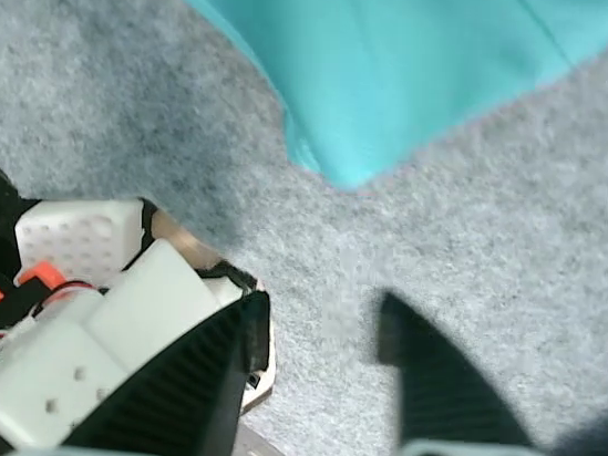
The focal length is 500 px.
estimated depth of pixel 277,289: 0.212m
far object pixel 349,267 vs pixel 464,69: pixel 349,267
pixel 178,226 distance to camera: 0.206m
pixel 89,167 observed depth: 0.198m
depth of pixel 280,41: 0.150m
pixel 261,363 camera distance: 0.121m
